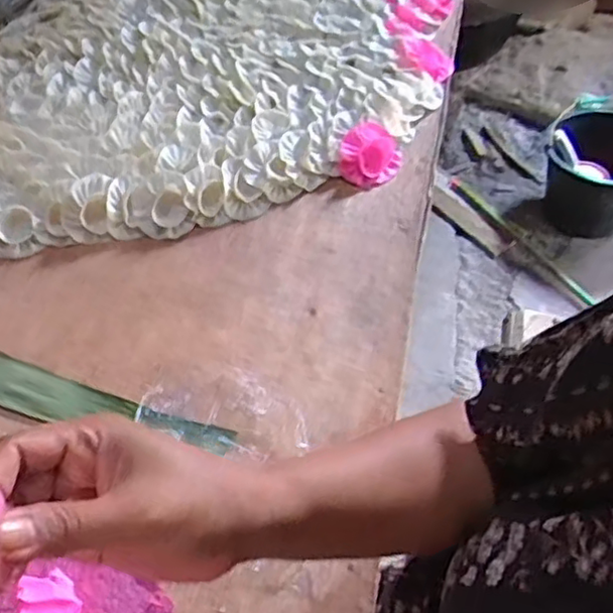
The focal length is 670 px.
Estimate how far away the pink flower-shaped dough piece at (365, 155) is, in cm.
78.1
